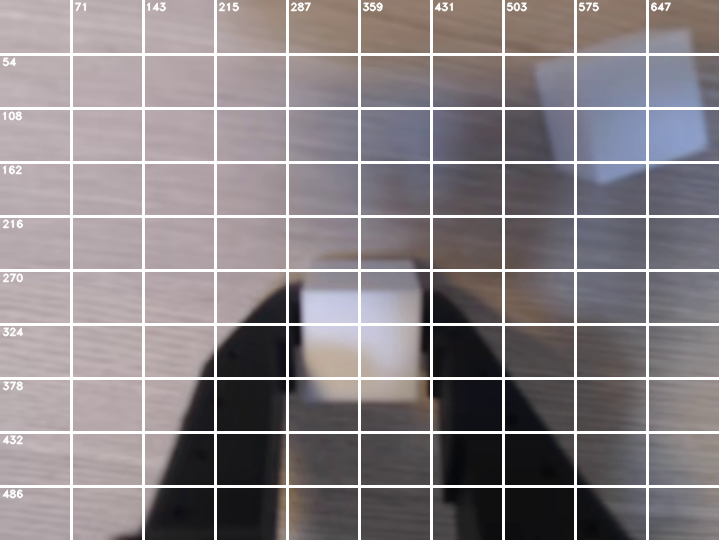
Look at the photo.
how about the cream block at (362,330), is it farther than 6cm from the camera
yes
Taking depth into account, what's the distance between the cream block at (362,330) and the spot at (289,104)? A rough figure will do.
6cm
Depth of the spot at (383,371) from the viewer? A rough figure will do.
11cm
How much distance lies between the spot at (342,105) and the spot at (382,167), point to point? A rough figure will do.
2cm
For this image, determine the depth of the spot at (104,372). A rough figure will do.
12cm
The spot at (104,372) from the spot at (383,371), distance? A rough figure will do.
7cm
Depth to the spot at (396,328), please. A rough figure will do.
11cm
